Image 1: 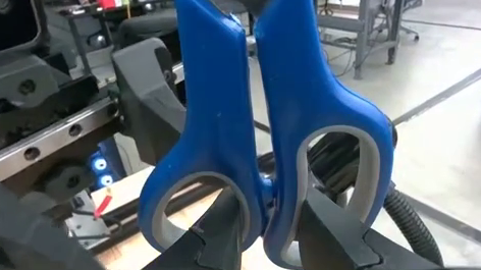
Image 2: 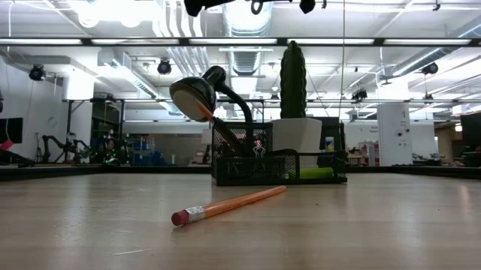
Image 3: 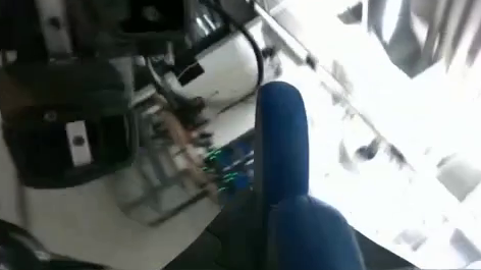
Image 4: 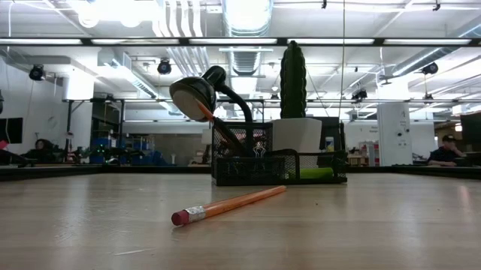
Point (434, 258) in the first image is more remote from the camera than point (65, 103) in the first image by 14.3 centimeters.
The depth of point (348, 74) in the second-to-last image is 354.6 centimeters.
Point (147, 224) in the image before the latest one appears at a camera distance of 378.5 centimeters.
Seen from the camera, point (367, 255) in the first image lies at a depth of 6.4 centimeters.
